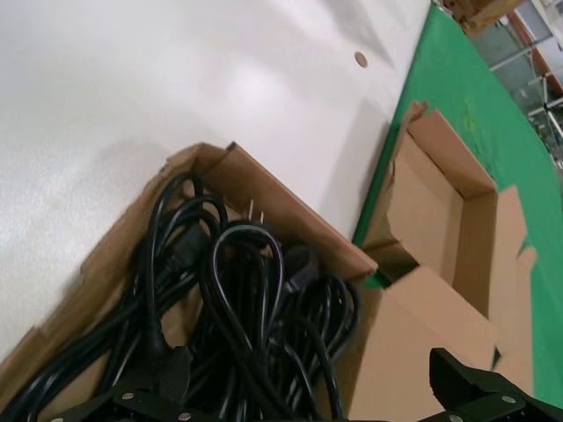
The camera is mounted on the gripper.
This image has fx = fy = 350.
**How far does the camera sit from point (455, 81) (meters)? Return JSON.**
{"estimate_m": 0.697}

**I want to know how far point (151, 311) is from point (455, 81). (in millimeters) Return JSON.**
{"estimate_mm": 727}

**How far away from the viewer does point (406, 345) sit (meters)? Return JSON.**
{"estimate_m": 0.319}

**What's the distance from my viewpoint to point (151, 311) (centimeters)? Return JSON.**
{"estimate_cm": 21.9}

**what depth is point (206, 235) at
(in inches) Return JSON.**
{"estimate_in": 10.4}

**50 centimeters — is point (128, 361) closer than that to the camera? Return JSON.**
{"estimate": true}

